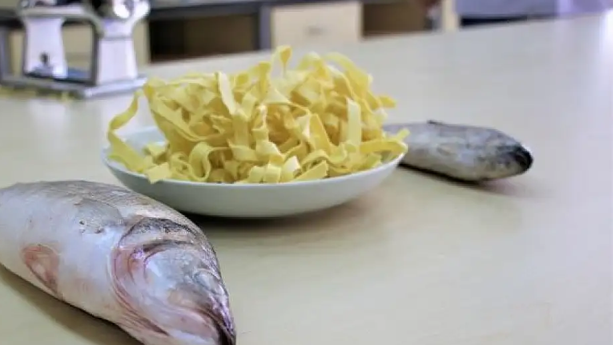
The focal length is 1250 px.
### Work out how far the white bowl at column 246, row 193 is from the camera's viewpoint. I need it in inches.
35.5in

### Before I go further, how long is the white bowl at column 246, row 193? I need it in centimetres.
20.1cm

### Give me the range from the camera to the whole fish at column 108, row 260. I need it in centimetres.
76.1cm

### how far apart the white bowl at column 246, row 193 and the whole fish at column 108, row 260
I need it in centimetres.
16.8cm

